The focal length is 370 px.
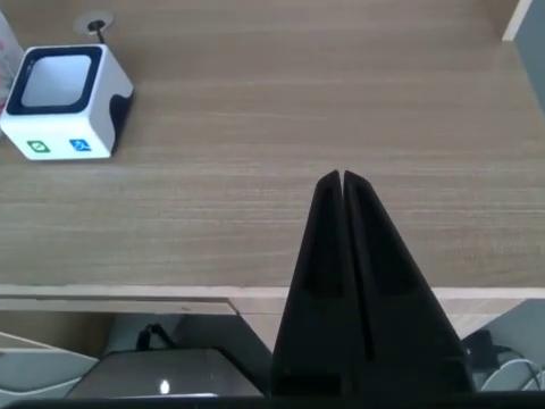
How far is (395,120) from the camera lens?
0.420 meters

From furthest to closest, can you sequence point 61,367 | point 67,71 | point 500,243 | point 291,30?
point 61,367
point 291,30
point 67,71
point 500,243

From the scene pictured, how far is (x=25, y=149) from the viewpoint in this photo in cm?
42.2

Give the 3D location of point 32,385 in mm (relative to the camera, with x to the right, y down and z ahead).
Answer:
(-601, 458, 998)

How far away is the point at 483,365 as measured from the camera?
36.16 inches

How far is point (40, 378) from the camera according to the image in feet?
3.294

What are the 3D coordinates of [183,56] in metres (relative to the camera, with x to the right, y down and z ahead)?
(-0.118, -0.200, 0.514)

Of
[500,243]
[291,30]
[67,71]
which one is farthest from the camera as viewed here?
[291,30]

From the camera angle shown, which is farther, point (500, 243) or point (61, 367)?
point (61, 367)

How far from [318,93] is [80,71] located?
0.864 ft

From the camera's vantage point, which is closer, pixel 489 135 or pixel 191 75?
pixel 489 135

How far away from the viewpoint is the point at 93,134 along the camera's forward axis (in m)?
0.399

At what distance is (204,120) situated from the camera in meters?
0.448

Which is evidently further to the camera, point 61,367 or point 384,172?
point 61,367

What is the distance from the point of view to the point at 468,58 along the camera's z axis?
0.462m

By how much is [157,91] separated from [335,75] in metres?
0.226

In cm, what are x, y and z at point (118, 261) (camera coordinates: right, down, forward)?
(-14.4, 5.4, 36.7)

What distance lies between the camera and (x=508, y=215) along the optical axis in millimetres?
351

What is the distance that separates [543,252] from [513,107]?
18.7cm

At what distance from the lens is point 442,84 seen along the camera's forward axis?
0.443m

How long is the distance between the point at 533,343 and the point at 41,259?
114.0 cm

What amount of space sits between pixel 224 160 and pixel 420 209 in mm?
214

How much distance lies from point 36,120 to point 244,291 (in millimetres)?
269
